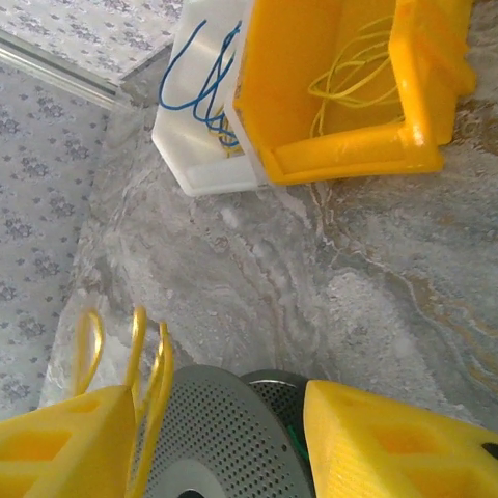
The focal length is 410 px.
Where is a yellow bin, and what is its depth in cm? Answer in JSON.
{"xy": [295, 42], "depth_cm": 29.0}
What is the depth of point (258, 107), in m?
0.28
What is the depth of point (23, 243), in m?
0.74
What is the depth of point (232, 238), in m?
0.37
